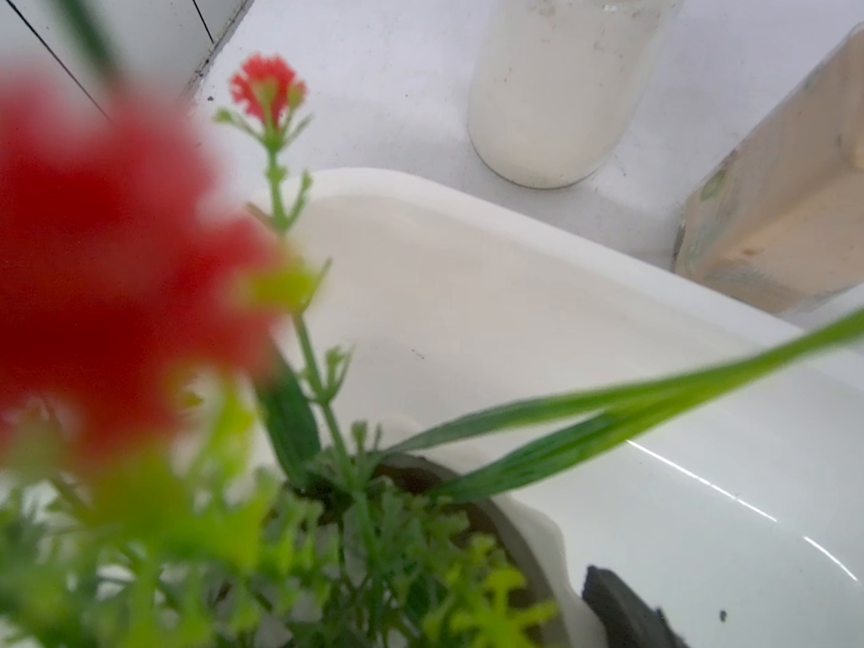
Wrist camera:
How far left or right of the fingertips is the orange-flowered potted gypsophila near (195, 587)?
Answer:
2.9cm to the left
